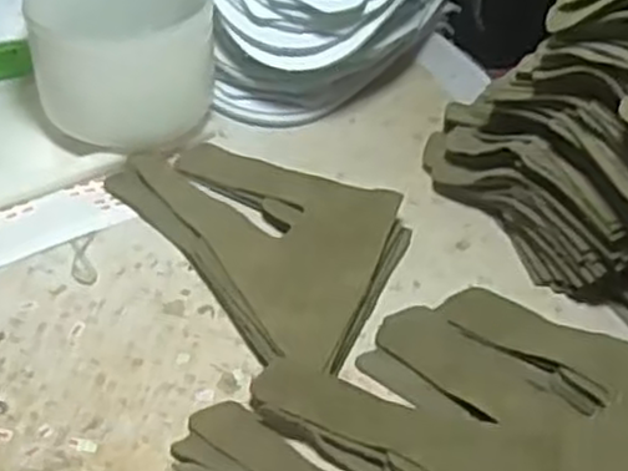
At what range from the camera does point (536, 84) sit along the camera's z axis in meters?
0.561

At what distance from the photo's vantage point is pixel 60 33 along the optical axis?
0.592 meters

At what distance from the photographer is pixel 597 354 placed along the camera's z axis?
1.724 ft

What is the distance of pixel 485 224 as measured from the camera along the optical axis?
633 mm

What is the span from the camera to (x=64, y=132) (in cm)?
62.3

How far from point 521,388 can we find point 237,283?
0.569 feet

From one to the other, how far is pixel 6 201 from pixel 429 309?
279 millimetres

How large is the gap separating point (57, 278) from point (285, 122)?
22.8cm

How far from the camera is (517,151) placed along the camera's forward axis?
583 mm

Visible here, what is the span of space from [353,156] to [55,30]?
0.227 m

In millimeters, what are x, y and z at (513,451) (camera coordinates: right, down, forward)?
(101, 111, 464)

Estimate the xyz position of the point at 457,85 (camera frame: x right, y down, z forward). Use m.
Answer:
(0.116, -0.122, 0.768)

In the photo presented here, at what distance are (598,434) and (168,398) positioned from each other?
0.769 ft

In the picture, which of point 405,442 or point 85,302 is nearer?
point 405,442

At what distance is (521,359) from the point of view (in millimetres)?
536

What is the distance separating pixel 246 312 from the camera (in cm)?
52.2

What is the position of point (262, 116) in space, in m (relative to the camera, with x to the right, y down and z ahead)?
(-0.040, -0.088, 0.684)

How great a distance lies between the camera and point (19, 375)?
0.487 meters

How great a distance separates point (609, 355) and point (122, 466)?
0.280m
